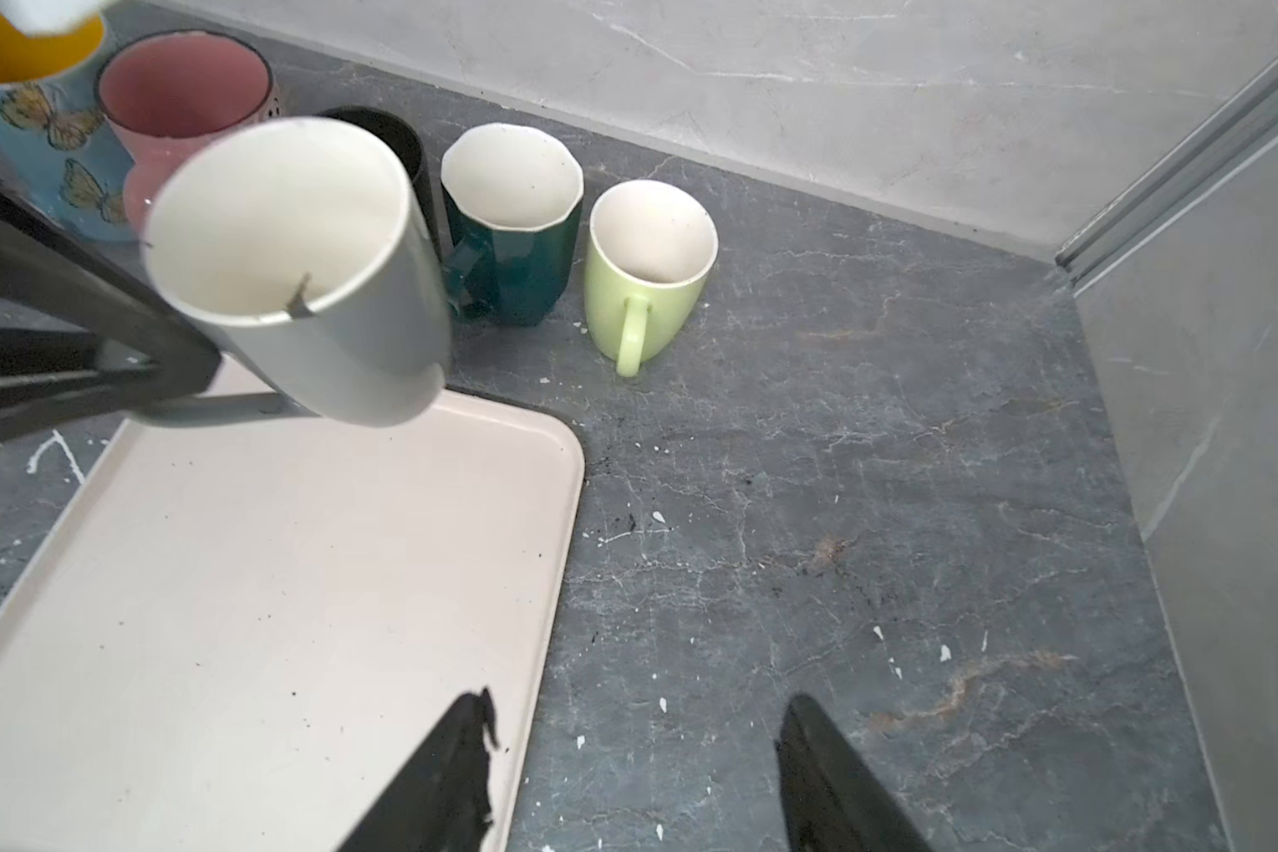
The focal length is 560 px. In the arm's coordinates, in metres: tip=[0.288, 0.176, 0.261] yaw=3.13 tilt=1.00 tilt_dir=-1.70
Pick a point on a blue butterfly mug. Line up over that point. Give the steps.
Blue butterfly mug: pixel (7, 102)
Spot straight below the gripper: (549, 735)
Offset right in the picture ≈ -0.313 m
Offset up in the picture ≈ 0.276 m
Picture right, in the arm's axes = (cos(yaw), sin(yaw)) = (cos(3.13), sin(3.13)) = (-1.000, 0.012)
Picture up, in the arm's axes = (-sin(yaw), cos(yaw)) = (-0.012, -1.000)
Move = offset right · picture right + offset up · picture up = -0.313 · (-1.000, 0.012) + 0.276 · (-0.012, -1.000) = (0.310, -0.280) m
New position = tip + move = (0.288, 0.176) + (0.310, -0.280) = (0.598, -0.104) m
Distance to move = √(0.310² + (-0.280)²) = 0.418 m
Lined up before the move (within 0.02 m)? 0.418 ≥ 0.02, so no
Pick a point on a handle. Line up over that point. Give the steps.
Handle: pixel (631, 349)
Spot straight below the gripper: (549, 735)
Offset right in the picture ≈ 0.030 m
Offset up in the picture ≈ 0.184 m
Picture right, in the arm's axes = (cos(yaw), sin(yaw)) = (cos(3.13), sin(3.13)) = (-1.000, 0.012)
Picture up, in the arm's axes = (-sin(yaw), cos(yaw)) = (-0.012, -1.000)
Move = offset right · picture right + offset up · picture up = 0.030 · (-1.000, 0.012) + 0.184 · (-0.012, -1.000) = (-0.032, -0.184) m
New position = tip + move = (0.288, 0.176) + (-0.032, -0.184) = (0.256, -0.008) m
Distance to move = √((-0.032)² + (-0.184)²) = 0.187 m
Lined up before the move (within 0.02 m)? 0.187 ≥ 0.02, so no
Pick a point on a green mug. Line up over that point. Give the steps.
Green mug: pixel (653, 235)
Spot straight below the gripper: (549, 735)
Offset right in the picture ≈ 0.046 m
Offset up in the picture ≈ 0.278 m
Picture right, in the arm's axes = (cos(yaw), sin(yaw)) = (cos(3.13), sin(3.13)) = (-1.000, 0.012)
Picture up, in the arm's axes = (-sin(yaw), cos(yaw)) = (-0.012, -1.000)
Move = offset right · picture right + offset up · picture up = 0.046 · (-1.000, 0.012) + 0.278 · (-0.012, -1.000) = (-0.049, -0.277) m
New position = tip + move = (0.288, 0.176) + (-0.049, -0.277) = (0.239, -0.101) m
Distance to move = √((-0.049)² + (-0.277)²) = 0.281 m
Lined up before the move (within 0.02 m)? 0.281 ≥ 0.02, so no
